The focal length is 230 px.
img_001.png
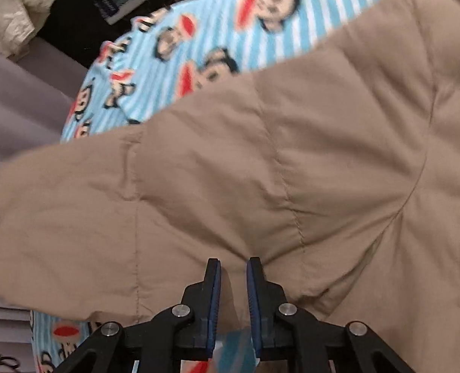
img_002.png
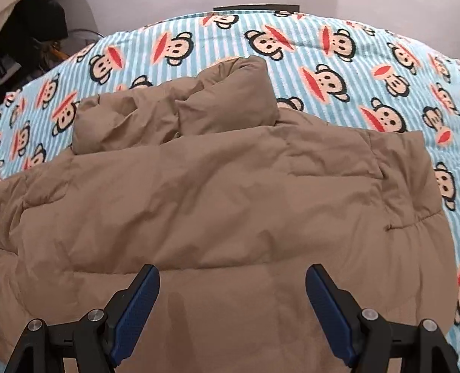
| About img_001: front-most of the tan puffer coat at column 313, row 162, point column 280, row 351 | point column 280, row 351 |
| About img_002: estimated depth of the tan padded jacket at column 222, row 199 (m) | 0.198 |
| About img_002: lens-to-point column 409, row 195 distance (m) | 0.198 |
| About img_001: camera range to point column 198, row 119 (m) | 0.153 |
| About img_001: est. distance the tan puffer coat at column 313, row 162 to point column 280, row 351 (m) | 0.091 |
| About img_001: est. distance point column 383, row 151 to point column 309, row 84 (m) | 0.058 |
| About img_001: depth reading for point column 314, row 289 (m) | 0.100 |
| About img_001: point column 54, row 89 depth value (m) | 0.525 |
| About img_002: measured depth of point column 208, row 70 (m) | 0.254 |
